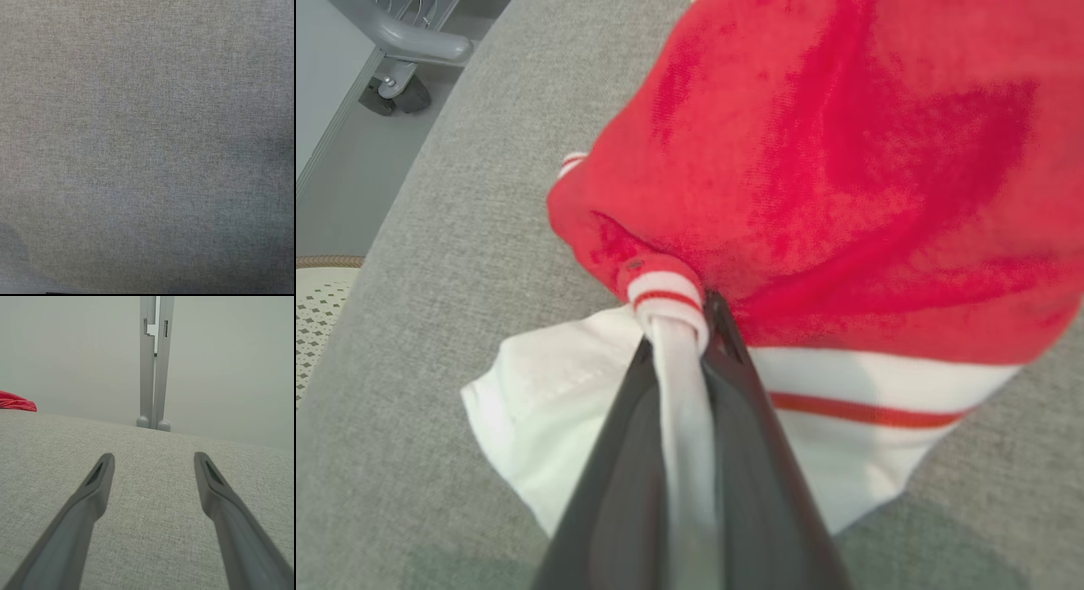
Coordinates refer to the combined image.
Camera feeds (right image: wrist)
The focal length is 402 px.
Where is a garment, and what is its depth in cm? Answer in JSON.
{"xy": [852, 165], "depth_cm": 8.9}
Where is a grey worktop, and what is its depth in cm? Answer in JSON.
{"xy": [401, 368], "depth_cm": 12.3}
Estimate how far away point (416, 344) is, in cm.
12.3
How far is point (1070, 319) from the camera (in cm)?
8.3
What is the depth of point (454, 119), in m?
0.160
